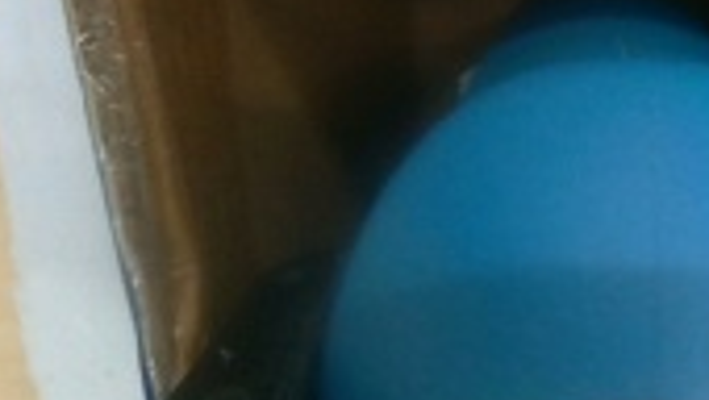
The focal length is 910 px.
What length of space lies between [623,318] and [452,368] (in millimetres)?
14

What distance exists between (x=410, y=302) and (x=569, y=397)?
1.6 cm

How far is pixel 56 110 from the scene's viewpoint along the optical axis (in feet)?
0.942

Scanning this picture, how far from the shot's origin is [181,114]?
0.102 metres

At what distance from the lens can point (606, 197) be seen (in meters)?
0.068

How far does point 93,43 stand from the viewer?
0.091m

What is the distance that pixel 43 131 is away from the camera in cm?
29.0

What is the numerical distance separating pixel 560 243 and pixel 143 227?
0.047 metres

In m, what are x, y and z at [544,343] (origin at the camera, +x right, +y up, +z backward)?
(0.014, -0.011, -0.066)

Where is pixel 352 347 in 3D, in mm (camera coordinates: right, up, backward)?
(0, -13, -77)

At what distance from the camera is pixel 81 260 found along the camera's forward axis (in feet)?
0.981

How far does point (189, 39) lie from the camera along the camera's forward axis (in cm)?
10.5

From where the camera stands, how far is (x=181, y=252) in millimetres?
101

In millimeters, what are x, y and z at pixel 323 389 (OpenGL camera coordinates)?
(-2, -17, -80)

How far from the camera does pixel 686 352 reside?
0.206 feet
